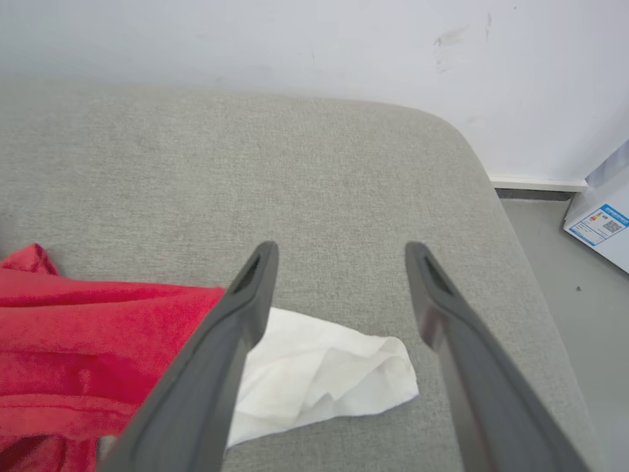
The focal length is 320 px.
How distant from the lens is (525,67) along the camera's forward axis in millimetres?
511

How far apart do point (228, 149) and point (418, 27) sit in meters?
0.363

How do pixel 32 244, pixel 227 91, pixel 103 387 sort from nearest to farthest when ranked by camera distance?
pixel 103 387 < pixel 32 244 < pixel 227 91

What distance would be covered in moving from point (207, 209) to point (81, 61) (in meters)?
0.413

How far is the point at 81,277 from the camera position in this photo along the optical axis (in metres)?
0.218

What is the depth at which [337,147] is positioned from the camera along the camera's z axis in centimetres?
32.7

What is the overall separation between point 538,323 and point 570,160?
67.1 cm

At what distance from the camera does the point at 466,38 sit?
1.547 ft

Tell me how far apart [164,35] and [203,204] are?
13.65 inches

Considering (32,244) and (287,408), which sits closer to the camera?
(287,408)

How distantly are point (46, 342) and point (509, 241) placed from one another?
0.359 meters

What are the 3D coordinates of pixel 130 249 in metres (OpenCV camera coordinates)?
(-0.130, 0.009, 0.234)

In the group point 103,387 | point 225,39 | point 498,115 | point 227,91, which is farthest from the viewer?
point 498,115

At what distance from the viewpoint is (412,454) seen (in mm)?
191

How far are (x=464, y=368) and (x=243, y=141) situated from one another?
0.291 meters

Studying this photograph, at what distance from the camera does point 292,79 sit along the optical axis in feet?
1.710

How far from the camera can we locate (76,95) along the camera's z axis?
1.078 feet

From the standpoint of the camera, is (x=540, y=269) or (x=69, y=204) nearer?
(x=69, y=204)

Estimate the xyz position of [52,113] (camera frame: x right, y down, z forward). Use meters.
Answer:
(-0.245, -0.115, 0.306)

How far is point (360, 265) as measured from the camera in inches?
9.96

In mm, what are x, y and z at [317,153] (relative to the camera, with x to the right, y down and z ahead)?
(3, -81, 316)

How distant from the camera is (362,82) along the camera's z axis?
1.735 ft

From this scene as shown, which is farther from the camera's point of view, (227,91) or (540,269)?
(540,269)
